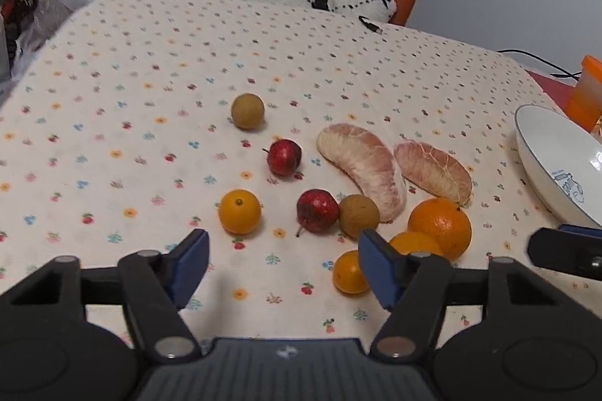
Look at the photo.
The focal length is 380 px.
Input: If the robot collected items in top-down order as shown in the photo, which of the small brownish-yellow fruit at 248,107 or the small orange at 240,210 would be collected later?
Output: the small orange
Input: Between the white plate at 575,175 and the image centre, which has the smaller pixel x-coordinate, the centre or the object?
Output: the centre
